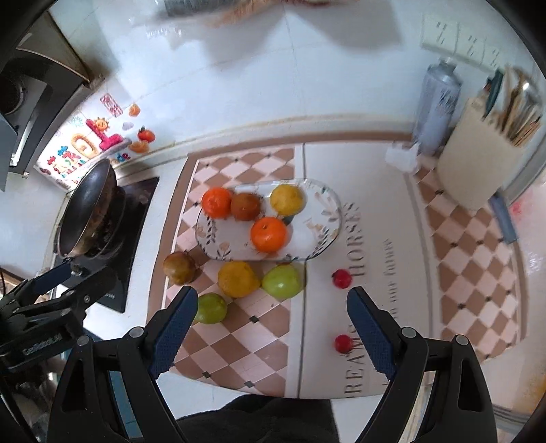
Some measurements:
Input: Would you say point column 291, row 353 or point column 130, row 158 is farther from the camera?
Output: point column 130, row 158
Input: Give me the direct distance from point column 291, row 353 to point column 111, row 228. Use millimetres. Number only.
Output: 511
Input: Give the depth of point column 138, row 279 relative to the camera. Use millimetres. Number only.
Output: 429
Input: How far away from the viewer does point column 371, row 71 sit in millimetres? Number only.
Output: 301
